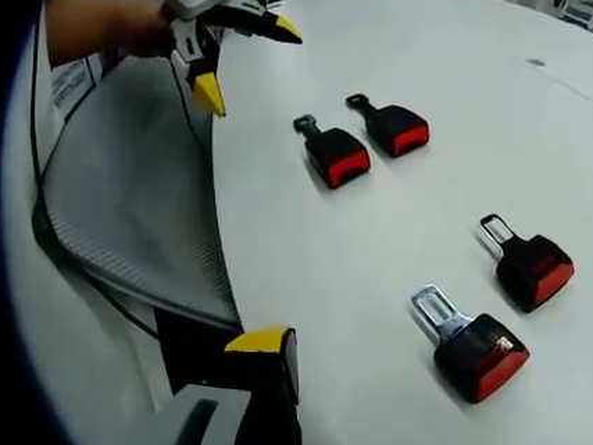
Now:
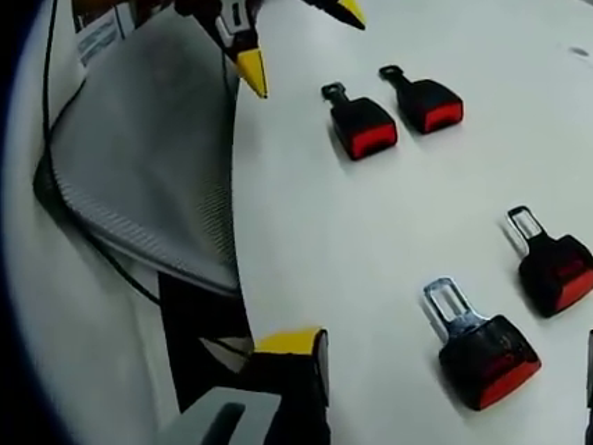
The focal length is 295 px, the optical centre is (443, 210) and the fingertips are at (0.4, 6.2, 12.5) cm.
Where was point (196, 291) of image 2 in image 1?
[195, 325]
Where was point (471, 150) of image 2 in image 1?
[439, 168]
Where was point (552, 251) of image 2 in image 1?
[525, 251]
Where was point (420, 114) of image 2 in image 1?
[389, 139]
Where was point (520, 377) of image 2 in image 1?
[511, 368]
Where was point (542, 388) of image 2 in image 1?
[533, 377]
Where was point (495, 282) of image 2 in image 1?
[474, 285]
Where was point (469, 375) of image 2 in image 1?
[463, 371]
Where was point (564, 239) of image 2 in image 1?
[535, 240]
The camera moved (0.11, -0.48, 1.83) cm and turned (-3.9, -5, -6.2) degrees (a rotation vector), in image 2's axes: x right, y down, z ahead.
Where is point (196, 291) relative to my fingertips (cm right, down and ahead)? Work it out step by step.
Same point in image 1: (195, 325)
Lens distortion: too large to triangulate
Estimated depth ≈ 15.8 cm
Right of the camera ≈ -18.7 cm
Down from the camera ≈ 6.1 cm
Offset = (right, down, depth) - fingertips = (-18.7, 6.1, 15.8) - (0.4, 6.2, 12.5) = (-19.1, -0.1, 3.3) cm
If I closed now, would that point be between the fingertips? no
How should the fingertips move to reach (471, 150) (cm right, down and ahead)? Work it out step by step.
Same point in image 1: (439, 168)
Lens distortion: small
Without the rotation = (439, 168) rotated by (3.9, 5, 6.2) degrees = (471, 148)
Disparity in y = 148 - 150 = -2 px, too small to triangulate
Estimated depth ≈ 29.1 cm
Right of the camera = (x - centre x) * depth / focal length = (471 - 443) * 29.1 / 295 = 2.8 cm
Down from the camera = (y - centre y) * depth / focal length = (150 - 210) * 29.1 / 295 = -5.9 cm
Offset = (right, down, depth) - fingertips = (2.8, -5.9, 29.1) - (0.4, 6.2, 12.5) = (2.4, -12.1, 16.6) cm
If I closed now, would that point be between the fingertips? no
